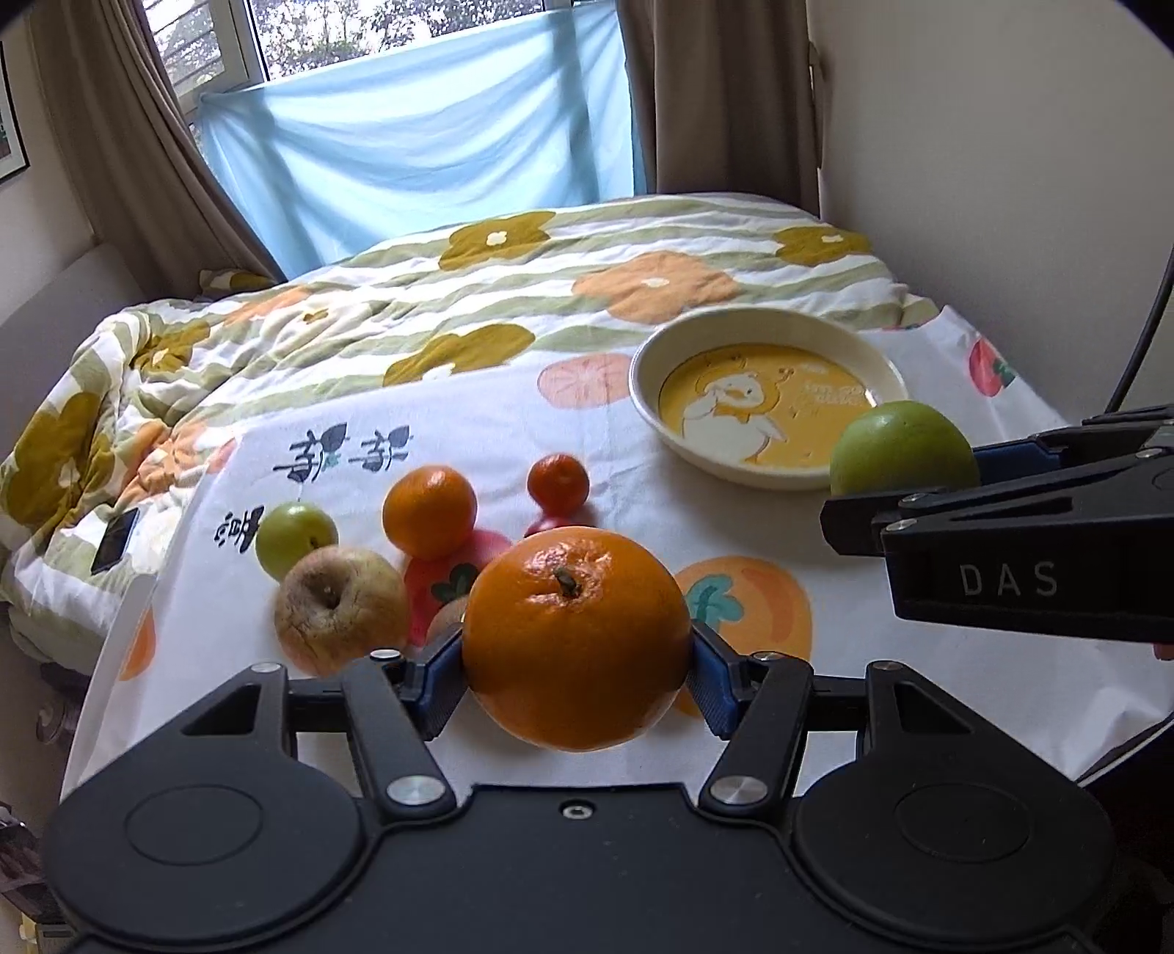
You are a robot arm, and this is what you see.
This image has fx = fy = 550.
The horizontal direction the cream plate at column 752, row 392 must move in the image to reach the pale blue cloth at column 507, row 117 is left.
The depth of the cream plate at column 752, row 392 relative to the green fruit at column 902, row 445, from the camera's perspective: farther.
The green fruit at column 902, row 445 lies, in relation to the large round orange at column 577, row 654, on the right side of it in the image.
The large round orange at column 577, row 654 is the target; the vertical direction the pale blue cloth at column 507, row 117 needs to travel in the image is down.
